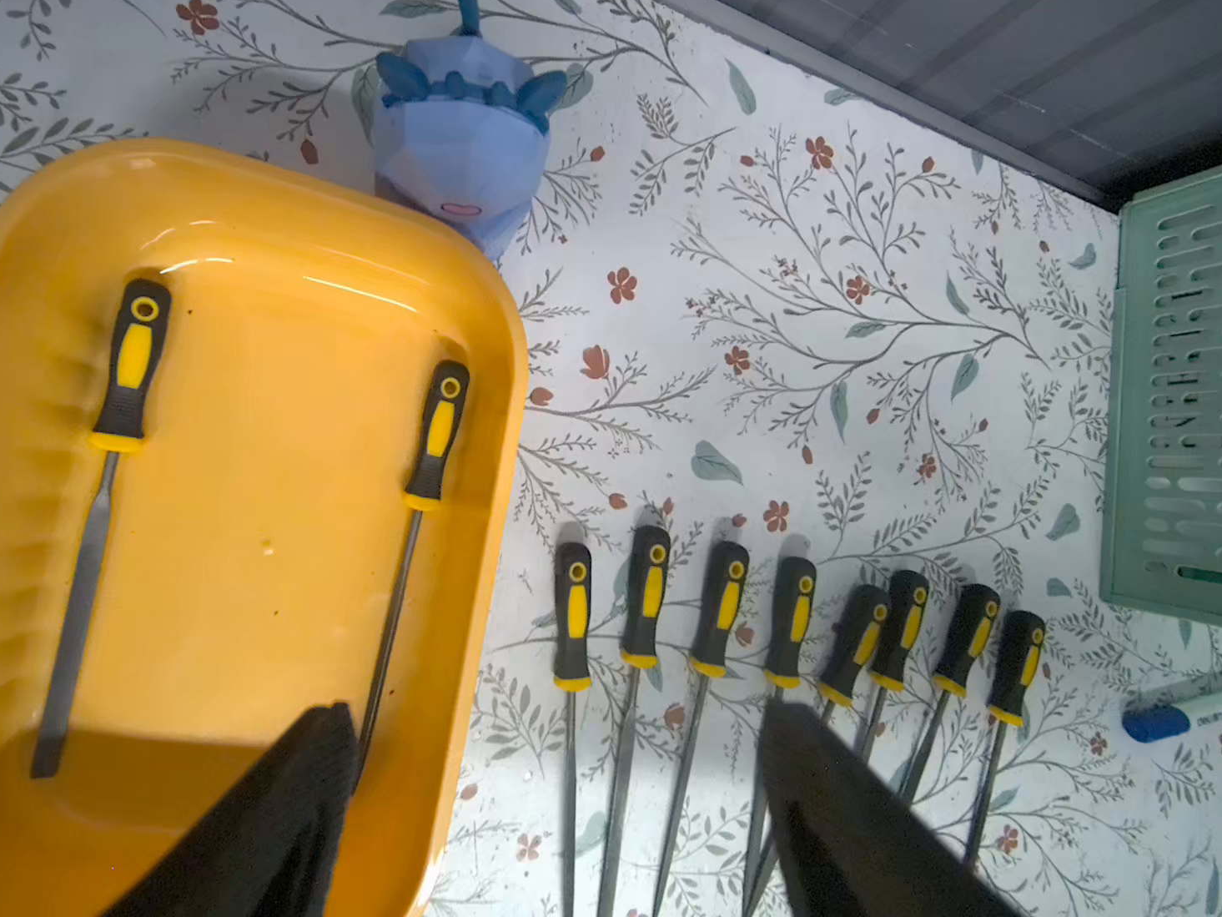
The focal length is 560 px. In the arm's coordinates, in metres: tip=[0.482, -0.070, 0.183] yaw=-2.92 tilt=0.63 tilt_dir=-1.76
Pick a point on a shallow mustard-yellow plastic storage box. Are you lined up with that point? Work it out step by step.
Shallow mustard-yellow plastic storage box: pixel (329, 289)
Where the gripper would land, going straight down: (465, 604)
Gap right in the picture ≈ -0.053 m
Gap up in the picture ≈ 0.116 m
Picture right, in the arm's axes = (cos(yaw), sin(yaw)) = (cos(-2.92), sin(-2.92)) = (-0.976, -0.220)
Picture up, in the arm's axes = (-sin(yaw), cos(yaw)) = (0.220, -0.976)
Move = gap right × picture right + gap up × picture up = -0.053 × (-0.976, -0.220) + 0.116 × (0.220, -0.976) = (0.077, -0.102) m
New position = tip + move = (0.482, -0.070) + (0.077, -0.102) = (0.559, -0.172) m
Distance to move = √(0.077² + (-0.102)²) = 0.128 m
Lined up (within 0.02 m)? 0.128 ≥ 0.02, so no
